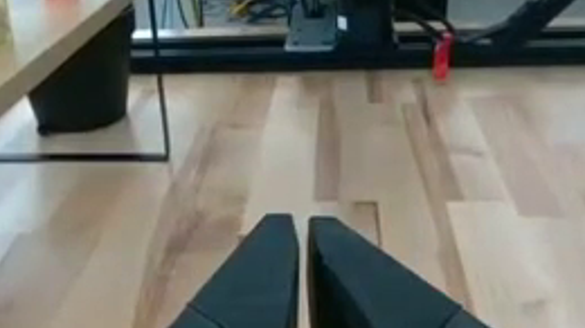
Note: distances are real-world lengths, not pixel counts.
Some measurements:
Could you work out the distance between the point at (532, 189) and the point at (237, 279)?
Answer:
34.6 cm
How far off is the point at (475, 214) from whoever took this picture?
Answer:
38.4 cm
How far would I have to move to get from the point at (246, 129) to the point at (475, 214) in a straight line?
Answer:
16.0 cm
depth of the point at (237, 279)
Answer:
8.2 cm
Report the depth value at the point at (55, 230).
Answer:
38.0 cm
The point at (86, 180) is how far from the camera?
Answer:
42.2 cm
Give me the range from the camera to the point at (246, 129).
Answer:
47.3 cm
i need the depth for the point at (532, 189)
Answer:
40.1 cm
